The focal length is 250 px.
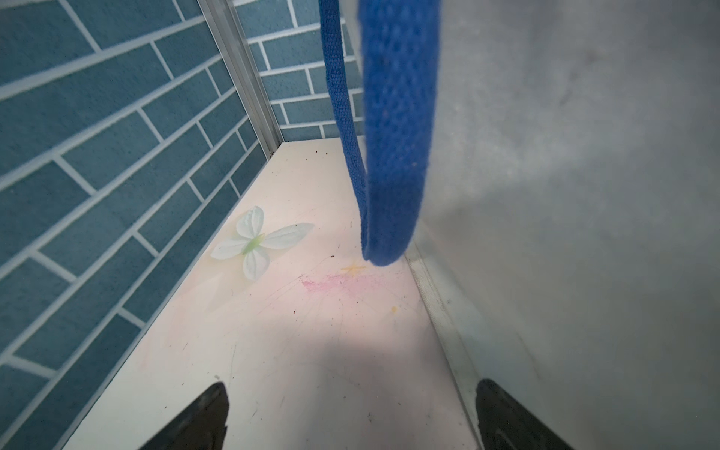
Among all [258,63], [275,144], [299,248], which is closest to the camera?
[299,248]

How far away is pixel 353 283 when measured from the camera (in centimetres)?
22.2

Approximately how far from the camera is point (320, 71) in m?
0.394

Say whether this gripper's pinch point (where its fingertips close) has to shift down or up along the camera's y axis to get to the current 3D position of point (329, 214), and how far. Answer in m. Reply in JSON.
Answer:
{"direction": "up", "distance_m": 0.073}

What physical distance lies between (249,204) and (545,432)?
1.103 feet

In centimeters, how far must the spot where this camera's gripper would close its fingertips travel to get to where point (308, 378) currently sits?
9.8

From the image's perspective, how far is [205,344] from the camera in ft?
0.693

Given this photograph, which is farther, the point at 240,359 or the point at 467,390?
the point at 240,359

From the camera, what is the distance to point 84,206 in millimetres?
230

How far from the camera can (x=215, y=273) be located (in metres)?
0.261

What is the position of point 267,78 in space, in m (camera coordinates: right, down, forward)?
(-0.145, -0.245, 0.421)

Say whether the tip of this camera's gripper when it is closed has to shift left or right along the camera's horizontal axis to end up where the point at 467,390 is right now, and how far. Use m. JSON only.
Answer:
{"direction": "right", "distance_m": 0.070}

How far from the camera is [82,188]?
0.749 feet

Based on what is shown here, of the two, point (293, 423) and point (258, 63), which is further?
point (258, 63)

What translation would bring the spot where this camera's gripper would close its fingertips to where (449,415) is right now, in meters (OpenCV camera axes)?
(0.056, 0.050, 0.054)

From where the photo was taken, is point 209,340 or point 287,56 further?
point 287,56

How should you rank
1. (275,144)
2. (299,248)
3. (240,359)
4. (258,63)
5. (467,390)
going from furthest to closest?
(275,144) → (258,63) → (299,248) → (240,359) → (467,390)

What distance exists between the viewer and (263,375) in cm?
18.5

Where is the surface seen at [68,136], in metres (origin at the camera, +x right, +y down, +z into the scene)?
(-0.248, -0.081, 0.218)

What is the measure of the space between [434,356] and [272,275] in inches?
6.29

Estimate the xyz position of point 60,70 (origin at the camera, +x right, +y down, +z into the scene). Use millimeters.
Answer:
(-248, -131, 213)

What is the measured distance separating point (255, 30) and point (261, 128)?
132 mm

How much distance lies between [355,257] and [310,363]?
9.4 cm

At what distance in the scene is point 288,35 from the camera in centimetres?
37.0

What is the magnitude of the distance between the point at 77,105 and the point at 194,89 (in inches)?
5.42

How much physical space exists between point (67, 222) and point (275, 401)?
0.234 meters

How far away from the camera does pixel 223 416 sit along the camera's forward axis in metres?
0.075
